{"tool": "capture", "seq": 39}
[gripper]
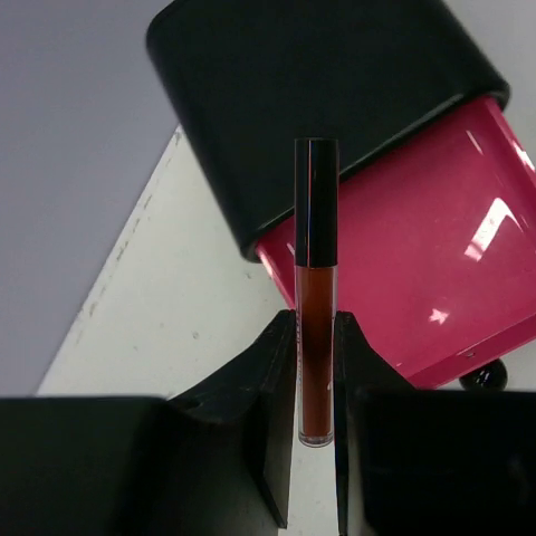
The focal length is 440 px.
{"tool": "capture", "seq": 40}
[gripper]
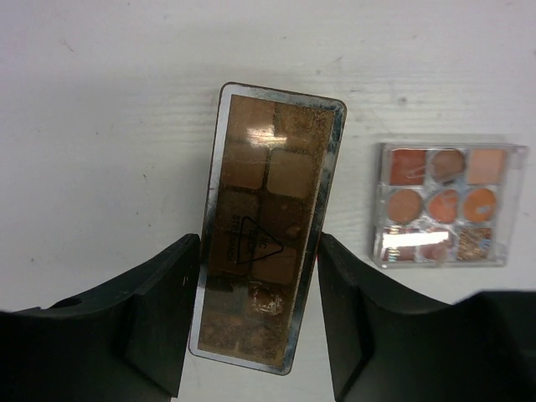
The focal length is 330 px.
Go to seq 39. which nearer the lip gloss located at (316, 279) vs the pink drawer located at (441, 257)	The lip gloss
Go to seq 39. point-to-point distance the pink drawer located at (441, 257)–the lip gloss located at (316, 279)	17.4 cm
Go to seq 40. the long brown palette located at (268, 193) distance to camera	13.7 cm
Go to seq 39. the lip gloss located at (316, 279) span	9.9 cm
